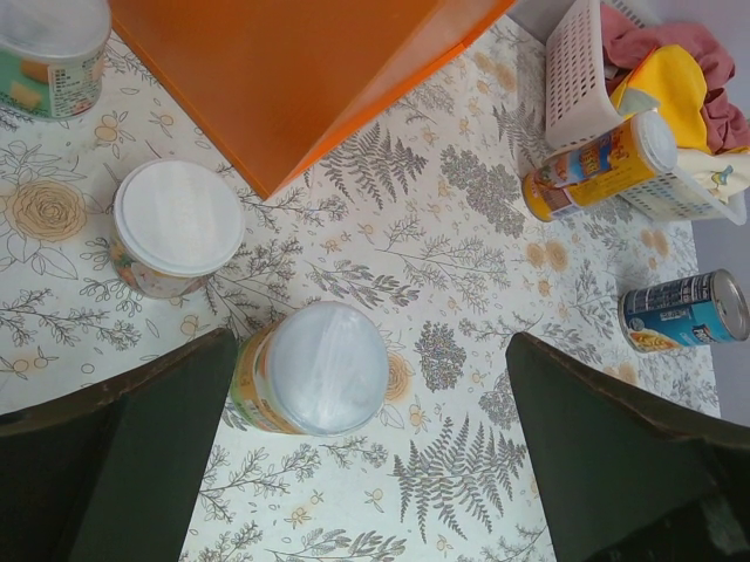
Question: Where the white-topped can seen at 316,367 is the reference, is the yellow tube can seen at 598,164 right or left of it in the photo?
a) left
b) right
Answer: b) right

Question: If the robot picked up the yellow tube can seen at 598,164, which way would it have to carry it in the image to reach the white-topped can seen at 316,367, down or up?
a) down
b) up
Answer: a) down

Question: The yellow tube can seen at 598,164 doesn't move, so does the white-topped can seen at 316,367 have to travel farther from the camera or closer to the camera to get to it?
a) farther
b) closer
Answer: a) farther

